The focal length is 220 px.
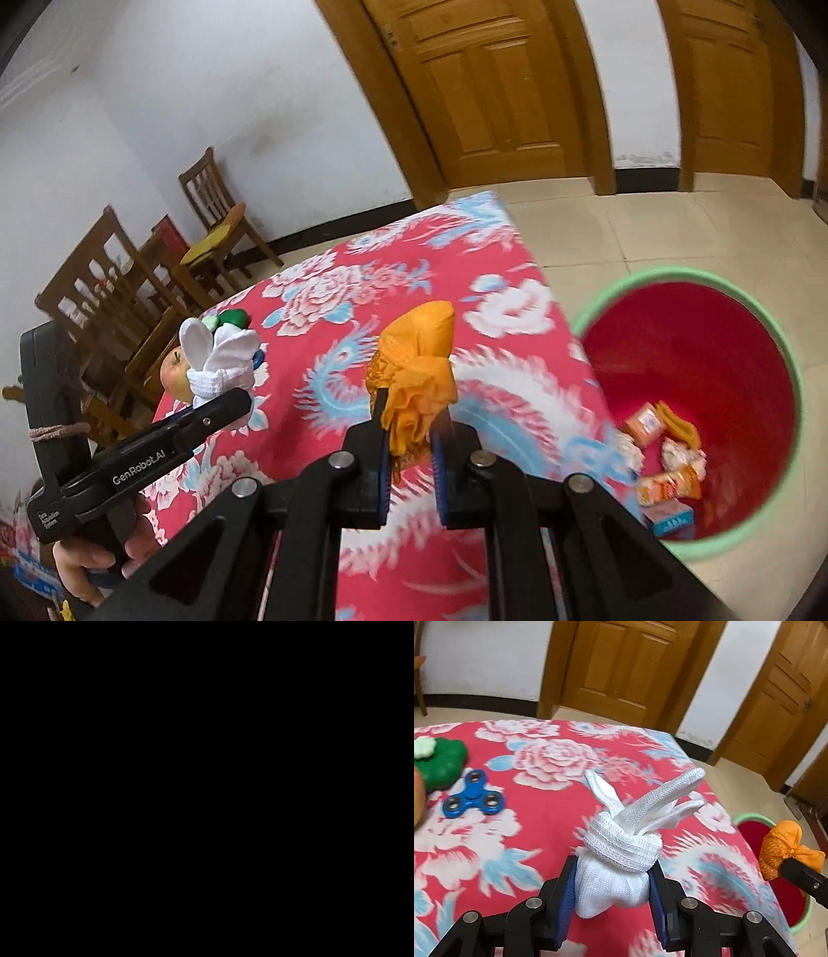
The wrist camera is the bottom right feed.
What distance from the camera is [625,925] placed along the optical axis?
0.155 meters

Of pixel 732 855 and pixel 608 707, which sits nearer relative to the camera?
pixel 732 855

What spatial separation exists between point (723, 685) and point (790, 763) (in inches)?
44.75

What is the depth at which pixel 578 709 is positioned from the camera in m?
1.646

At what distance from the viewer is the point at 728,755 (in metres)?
1.844

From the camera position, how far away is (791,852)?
135mm

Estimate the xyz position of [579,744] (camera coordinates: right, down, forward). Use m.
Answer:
(-0.063, -0.069, 0.325)

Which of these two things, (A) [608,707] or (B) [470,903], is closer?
(B) [470,903]

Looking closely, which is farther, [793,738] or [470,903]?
[793,738]

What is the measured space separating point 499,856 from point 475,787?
0.287 ft

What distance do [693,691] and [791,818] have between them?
1.492 metres

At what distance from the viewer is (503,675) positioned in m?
1.183

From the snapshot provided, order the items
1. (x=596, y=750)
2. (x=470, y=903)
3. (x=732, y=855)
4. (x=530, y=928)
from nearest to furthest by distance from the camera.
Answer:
1. (x=530, y=928)
2. (x=470, y=903)
3. (x=732, y=855)
4. (x=596, y=750)

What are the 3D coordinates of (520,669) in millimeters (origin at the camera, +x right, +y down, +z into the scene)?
(-652, -807, 1170)

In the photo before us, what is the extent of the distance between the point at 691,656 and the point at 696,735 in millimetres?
580

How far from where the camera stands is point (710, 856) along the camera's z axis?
23.6 centimetres

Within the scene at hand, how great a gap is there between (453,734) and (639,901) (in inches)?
13.94

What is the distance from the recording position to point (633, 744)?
14.56 inches

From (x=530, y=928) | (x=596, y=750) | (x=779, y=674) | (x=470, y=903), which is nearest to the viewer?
(x=530, y=928)

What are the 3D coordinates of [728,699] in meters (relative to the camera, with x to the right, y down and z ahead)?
(0.748, -0.637, 1.295)

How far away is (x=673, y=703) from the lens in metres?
1.416

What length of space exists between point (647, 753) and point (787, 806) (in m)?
2.131

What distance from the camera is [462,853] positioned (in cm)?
15.3
